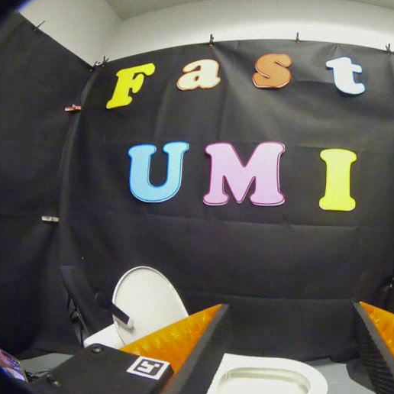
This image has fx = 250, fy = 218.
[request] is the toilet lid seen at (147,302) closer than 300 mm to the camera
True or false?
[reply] False.
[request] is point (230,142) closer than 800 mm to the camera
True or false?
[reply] False.
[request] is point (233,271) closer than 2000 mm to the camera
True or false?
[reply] True.
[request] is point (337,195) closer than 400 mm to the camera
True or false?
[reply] False.
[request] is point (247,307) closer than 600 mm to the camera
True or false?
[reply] False.
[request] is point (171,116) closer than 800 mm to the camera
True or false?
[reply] False.
